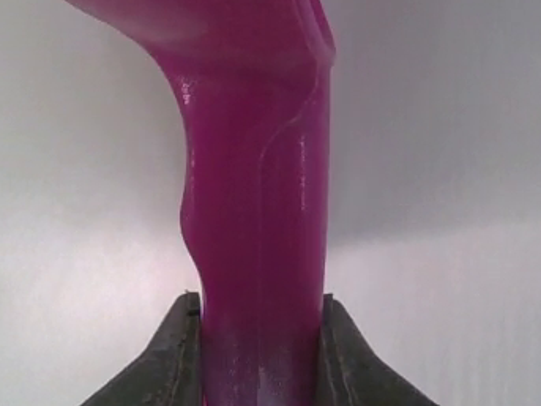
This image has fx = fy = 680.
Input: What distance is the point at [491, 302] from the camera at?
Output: 17.2 centimeters or so.
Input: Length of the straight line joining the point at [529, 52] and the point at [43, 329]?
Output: roughly 13.6 centimeters
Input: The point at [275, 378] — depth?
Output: 12.5 centimeters from the camera.
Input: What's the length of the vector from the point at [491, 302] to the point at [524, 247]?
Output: Close to 1.7 centimeters.
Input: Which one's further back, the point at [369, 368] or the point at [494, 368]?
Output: The point at [494, 368] is deeper.
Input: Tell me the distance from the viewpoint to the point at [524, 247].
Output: Approximately 16.6 centimeters.
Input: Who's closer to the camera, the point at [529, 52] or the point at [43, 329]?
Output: The point at [529, 52] is the nearer one.
